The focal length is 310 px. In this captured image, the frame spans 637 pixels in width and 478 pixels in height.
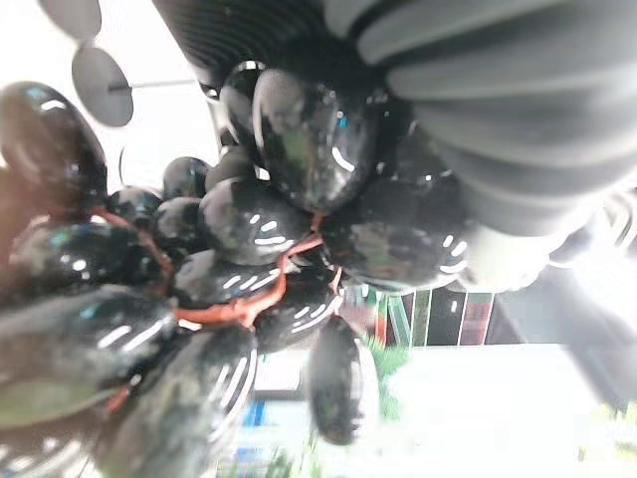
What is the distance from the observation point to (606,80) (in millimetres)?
39

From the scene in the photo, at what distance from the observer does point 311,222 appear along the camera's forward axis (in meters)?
0.077

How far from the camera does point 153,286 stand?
0.074m

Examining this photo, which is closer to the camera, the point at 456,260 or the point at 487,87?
the point at 487,87

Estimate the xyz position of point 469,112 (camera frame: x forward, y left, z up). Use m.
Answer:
(0.049, -0.022, 0.022)

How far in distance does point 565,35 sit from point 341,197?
0.133 ft

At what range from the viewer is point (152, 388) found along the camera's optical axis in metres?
0.058

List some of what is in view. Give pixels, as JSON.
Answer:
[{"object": "glossy grapes", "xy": [228, 249]}]

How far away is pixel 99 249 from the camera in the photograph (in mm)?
67

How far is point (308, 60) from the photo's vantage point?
5.6cm

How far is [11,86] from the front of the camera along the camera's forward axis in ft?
0.223

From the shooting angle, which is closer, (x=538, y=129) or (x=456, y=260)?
(x=538, y=129)

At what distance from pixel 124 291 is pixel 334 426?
63mm

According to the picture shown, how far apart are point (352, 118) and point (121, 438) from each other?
0.235ft

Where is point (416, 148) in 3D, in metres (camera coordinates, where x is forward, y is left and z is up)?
(0.063, -0.018, 0.022)

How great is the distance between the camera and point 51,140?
0.069 meters

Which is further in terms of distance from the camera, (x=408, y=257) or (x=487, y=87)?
(x=408, y=257)

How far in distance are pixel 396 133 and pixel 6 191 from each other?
8.7cm
